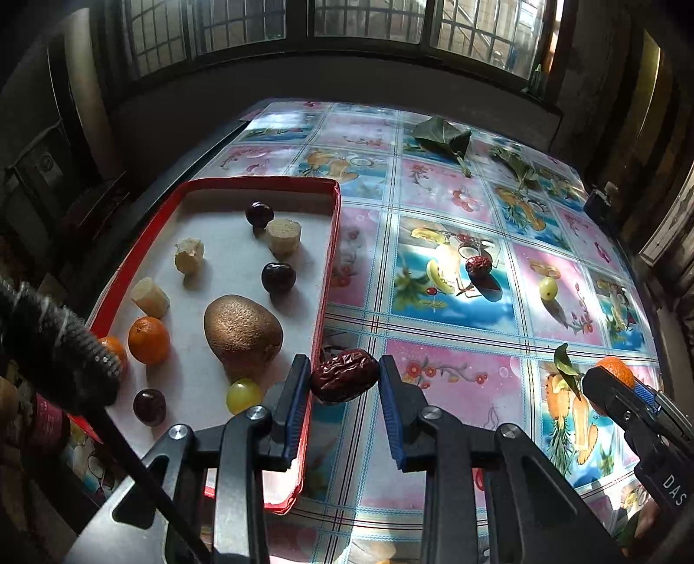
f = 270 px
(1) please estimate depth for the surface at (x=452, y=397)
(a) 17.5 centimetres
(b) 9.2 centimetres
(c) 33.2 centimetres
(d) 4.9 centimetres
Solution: (a)
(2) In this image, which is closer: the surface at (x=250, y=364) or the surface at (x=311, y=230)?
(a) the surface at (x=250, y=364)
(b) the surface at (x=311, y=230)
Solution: (a)
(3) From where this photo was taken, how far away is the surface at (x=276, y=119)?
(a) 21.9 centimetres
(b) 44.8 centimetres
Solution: (b)
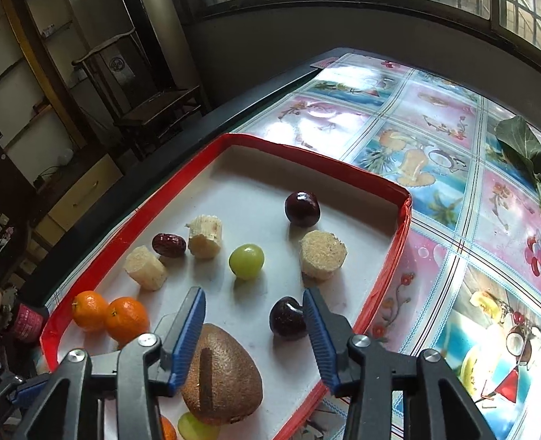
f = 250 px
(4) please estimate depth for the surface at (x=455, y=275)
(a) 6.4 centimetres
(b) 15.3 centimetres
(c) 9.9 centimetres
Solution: (b)
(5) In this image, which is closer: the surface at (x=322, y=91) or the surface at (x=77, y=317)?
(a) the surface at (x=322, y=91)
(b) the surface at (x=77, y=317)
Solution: (b)
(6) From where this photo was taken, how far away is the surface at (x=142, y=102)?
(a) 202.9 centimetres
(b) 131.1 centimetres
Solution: (b)
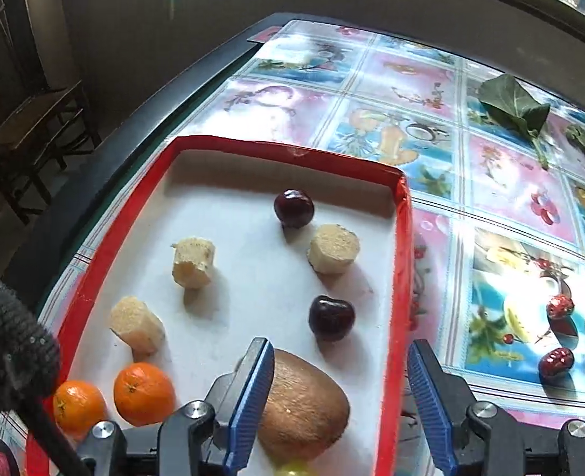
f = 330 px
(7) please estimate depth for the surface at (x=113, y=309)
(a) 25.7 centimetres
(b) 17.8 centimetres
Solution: (b)
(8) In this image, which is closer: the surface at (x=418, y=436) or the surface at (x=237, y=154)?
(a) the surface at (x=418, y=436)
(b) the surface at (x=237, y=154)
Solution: (a)
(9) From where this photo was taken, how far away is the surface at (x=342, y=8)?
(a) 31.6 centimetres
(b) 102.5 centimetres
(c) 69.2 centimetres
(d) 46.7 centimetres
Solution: (b)
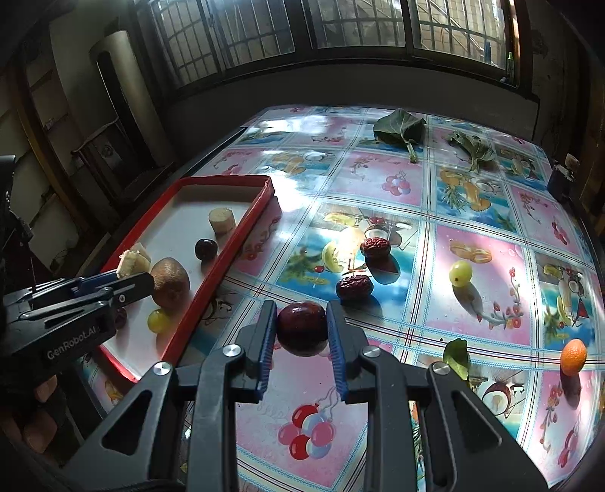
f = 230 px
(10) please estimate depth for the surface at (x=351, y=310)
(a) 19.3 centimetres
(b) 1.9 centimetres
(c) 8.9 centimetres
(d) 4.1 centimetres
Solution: (a)
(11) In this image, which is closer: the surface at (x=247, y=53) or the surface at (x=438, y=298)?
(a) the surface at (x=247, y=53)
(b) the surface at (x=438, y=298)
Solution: (b)
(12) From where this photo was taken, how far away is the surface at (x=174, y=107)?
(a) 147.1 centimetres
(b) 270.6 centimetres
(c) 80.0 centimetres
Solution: (a)
